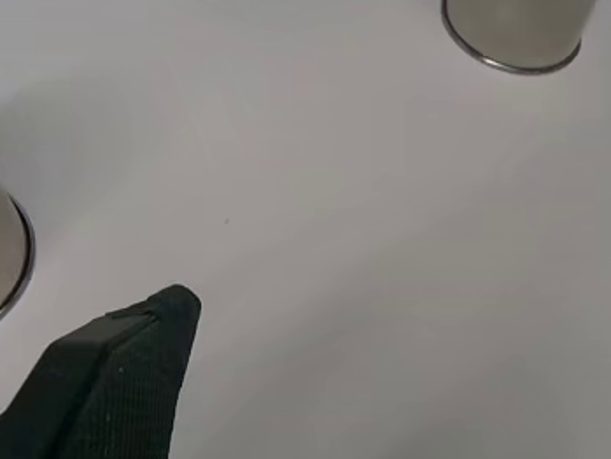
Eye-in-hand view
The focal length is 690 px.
Which one's nearer, point [49, 349] or point [0, 253]? Use a full sentence.
Between point [49, 349] and point [0, 253], the one that comes first in depth is point [49, 349].

0.1 meters — is point [35, 258] closer than that to the camera? Yes or no?
No

How far is point [9, 302] from where the picture was taken (m)? No need to be exact. Use a full sentence.
Looking through the camera, point [9, 302] is about 0.21 meters away.

Depth to point [86, 223], please. Report lengths in m. No need to be exact. Use a full sentence.
The camera sees point [86, 223] at a depth of 0.22 meters.

Using depth, how far is point [49, 349] from point [86, 223] (m)? No need to be exact. Use a full sentence.
The distance of point [49, 349] from point [86, 223] is about 0.15 meters.

Distance of point [0, 253] relative to point [35, 258] (m)? No need to be exact. Use a full sentence.
The 3D distance between point [35, 258] and point [0, 253] comes to 0.02 meters.

